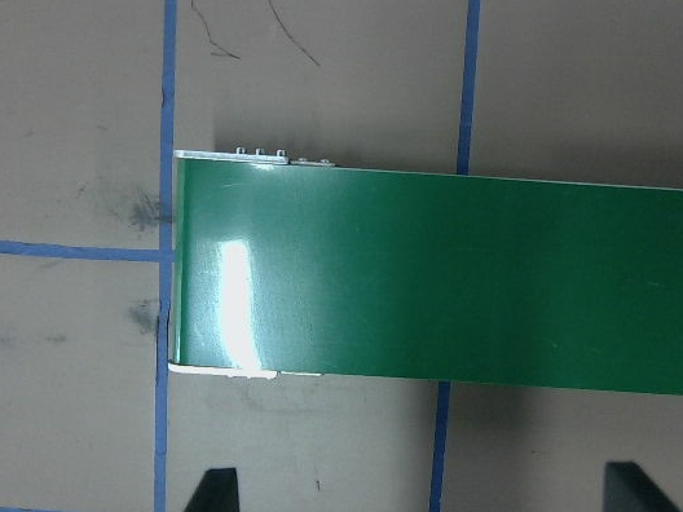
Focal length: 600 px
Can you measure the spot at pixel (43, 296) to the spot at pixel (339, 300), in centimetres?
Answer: around 26.4 centimeters
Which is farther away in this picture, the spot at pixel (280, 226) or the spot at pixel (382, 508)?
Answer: the spot at pixel (382, 508)
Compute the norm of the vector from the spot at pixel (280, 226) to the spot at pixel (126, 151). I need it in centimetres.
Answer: around 16.3 centimeters
